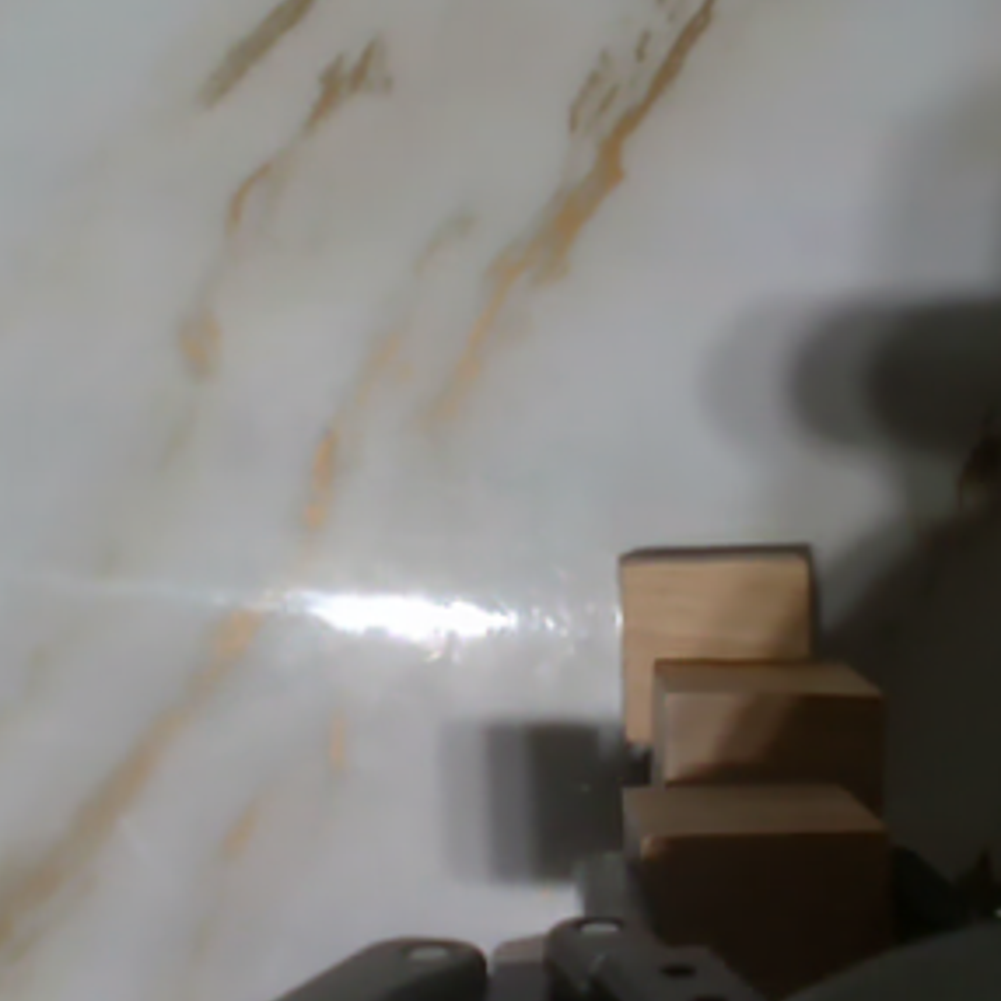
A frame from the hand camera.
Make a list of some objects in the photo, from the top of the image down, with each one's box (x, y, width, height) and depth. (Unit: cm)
1. wooden block: [620, 550, 196, 196], 25.2 cm
2. wooden block: [654, 662, 232, 150], 20.4 cm
3. wooden block: [623, 784, 269, 217], 17.0 cm

